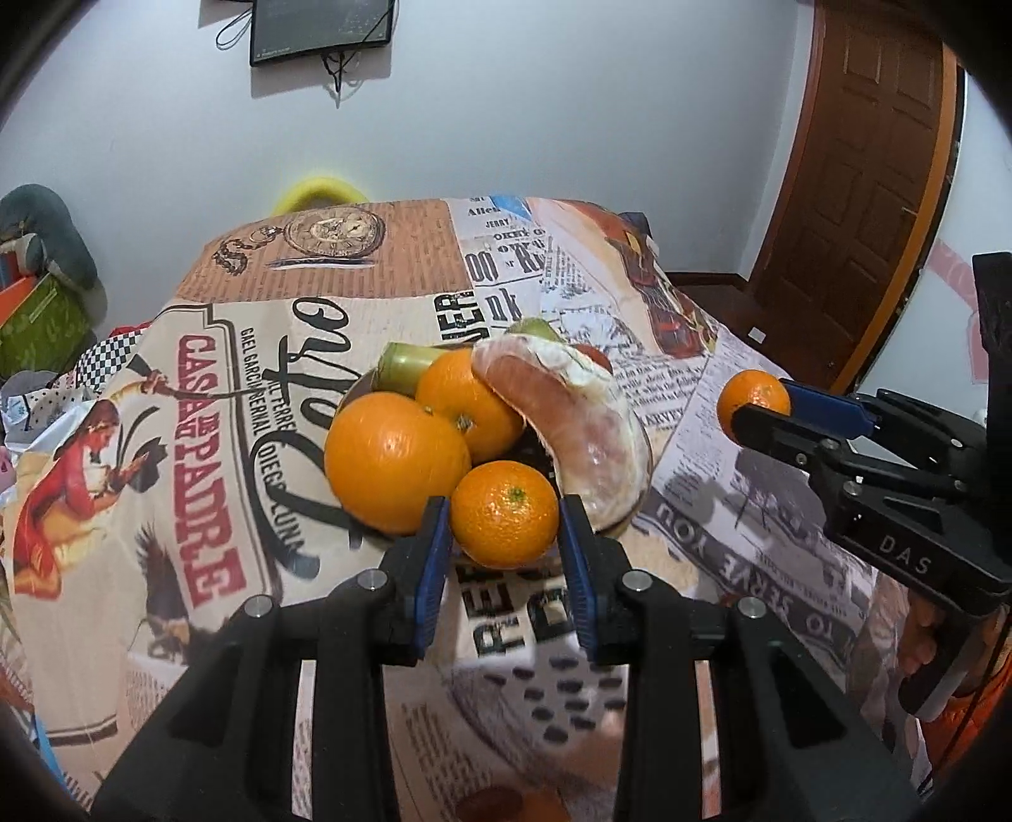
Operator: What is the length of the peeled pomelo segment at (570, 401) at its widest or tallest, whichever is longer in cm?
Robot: 9.6 cm
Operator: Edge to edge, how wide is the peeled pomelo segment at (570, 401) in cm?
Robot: 4.4 cm
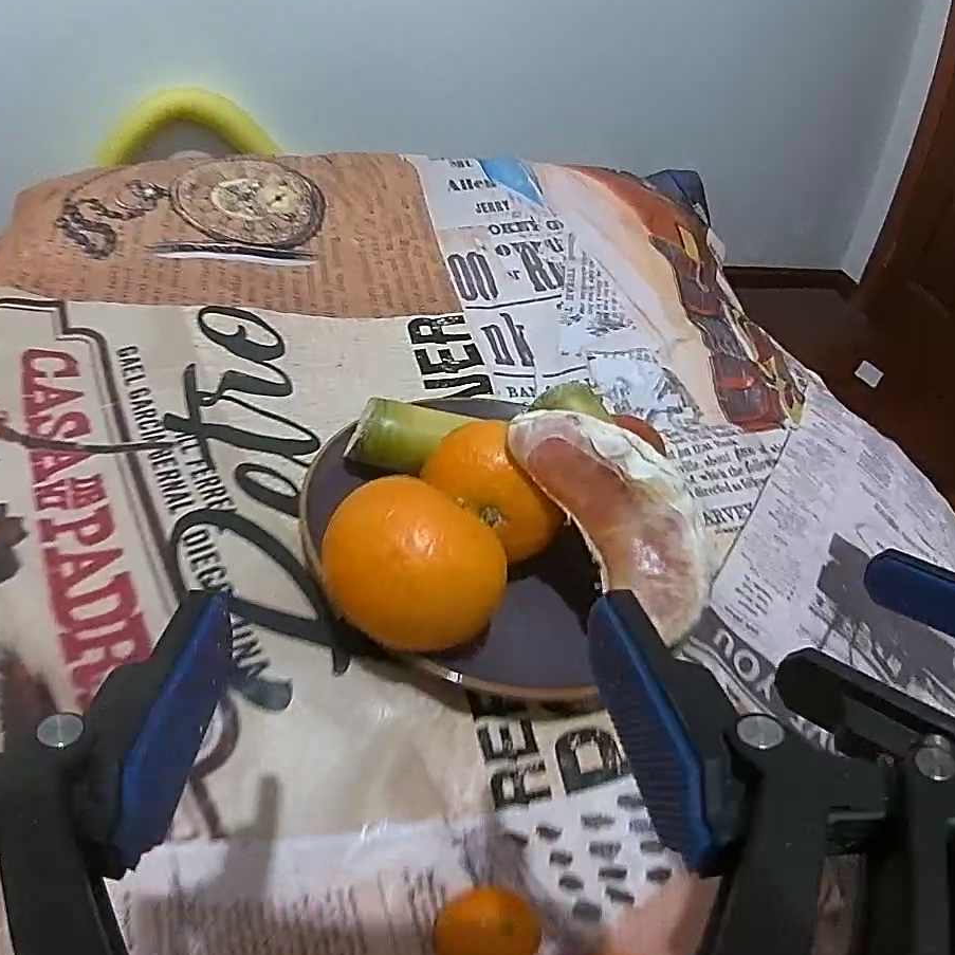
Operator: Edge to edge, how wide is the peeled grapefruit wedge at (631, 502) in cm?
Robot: 4.5 cm
